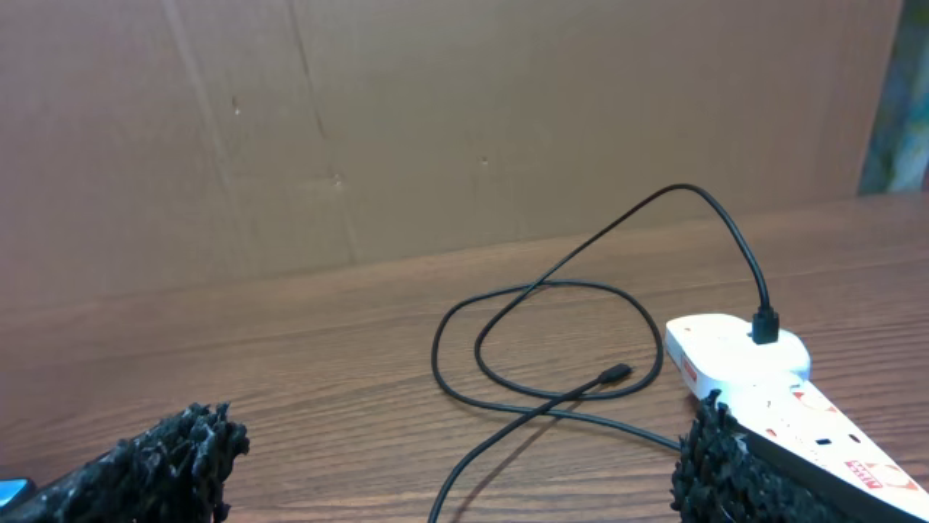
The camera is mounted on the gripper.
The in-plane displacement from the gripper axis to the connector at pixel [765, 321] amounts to 18.3 cm right and 8.0 cm down.
